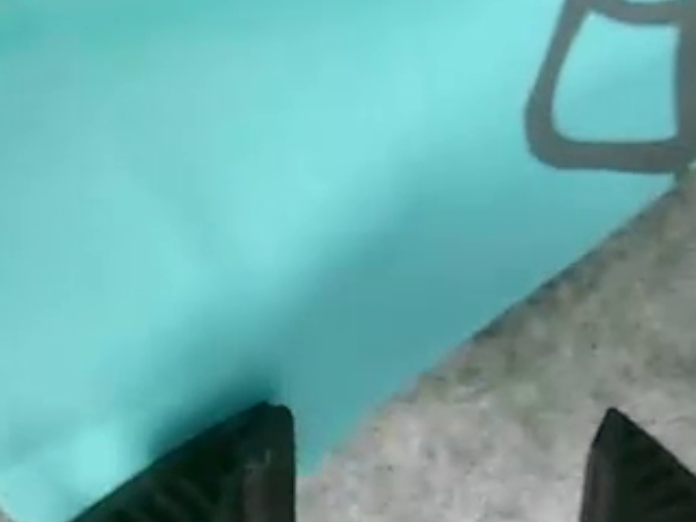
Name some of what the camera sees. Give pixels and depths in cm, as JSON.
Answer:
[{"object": "teal shirt", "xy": [172, 38], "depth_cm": 13.2}]

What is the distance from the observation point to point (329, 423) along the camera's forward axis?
16.0cm

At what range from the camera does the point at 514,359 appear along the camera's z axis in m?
0.16

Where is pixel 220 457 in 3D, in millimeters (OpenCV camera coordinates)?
(-15, 23, 116)

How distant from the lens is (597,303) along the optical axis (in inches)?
5.92

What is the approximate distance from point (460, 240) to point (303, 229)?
0.078 feet

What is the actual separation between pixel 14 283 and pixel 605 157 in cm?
8.8

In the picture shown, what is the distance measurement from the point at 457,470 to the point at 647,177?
2.28 inches

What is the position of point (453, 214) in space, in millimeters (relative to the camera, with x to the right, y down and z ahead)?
(16, -7, 147)

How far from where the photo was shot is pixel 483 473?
0.17 meters

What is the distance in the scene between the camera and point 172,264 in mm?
146

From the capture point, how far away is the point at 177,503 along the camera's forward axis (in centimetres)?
10.7

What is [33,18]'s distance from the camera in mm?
130

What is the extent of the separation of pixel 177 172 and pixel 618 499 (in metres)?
0.07

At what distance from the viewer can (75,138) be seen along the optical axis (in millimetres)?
135
